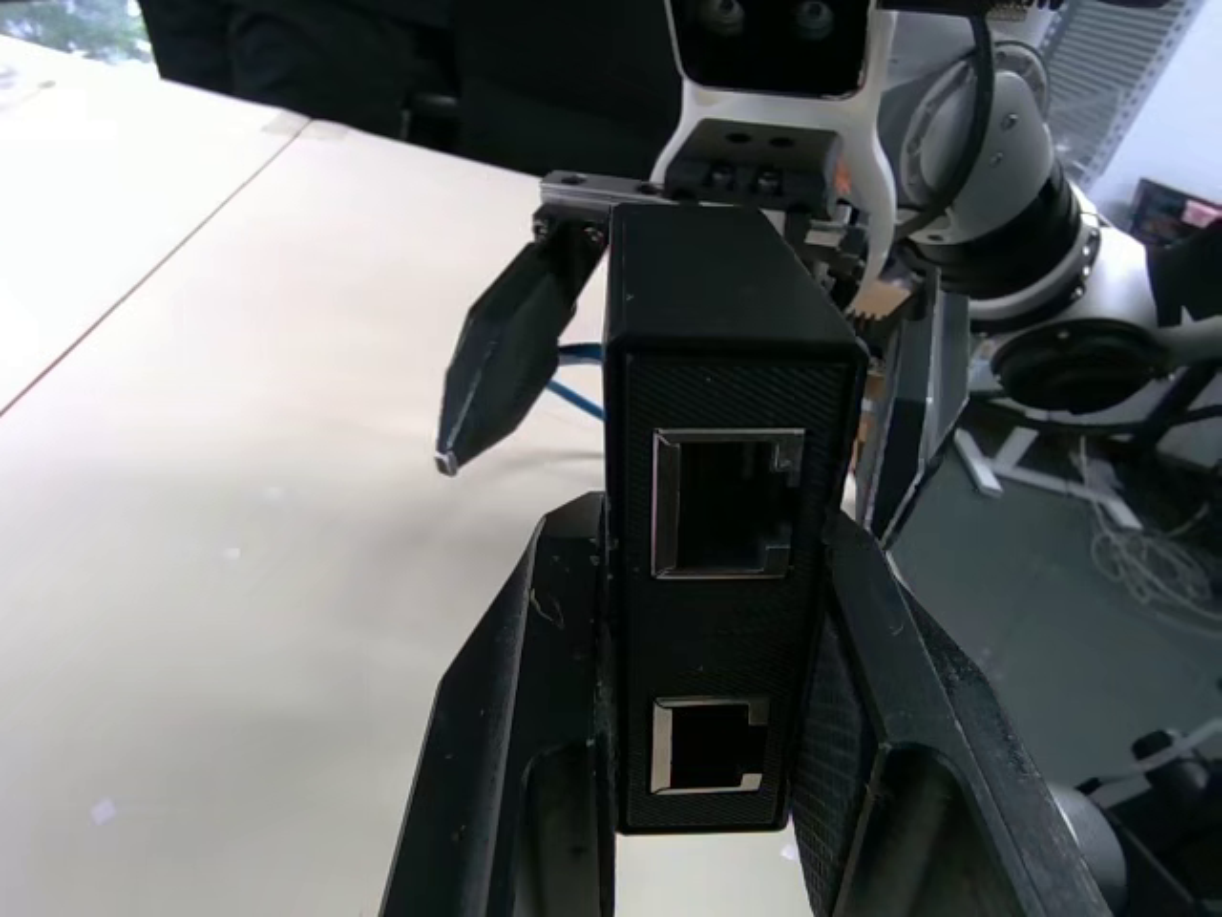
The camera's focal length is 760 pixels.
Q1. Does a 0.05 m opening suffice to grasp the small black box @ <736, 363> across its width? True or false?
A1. true

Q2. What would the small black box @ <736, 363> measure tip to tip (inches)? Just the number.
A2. 2.9

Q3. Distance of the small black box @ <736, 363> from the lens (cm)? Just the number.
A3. 6.4

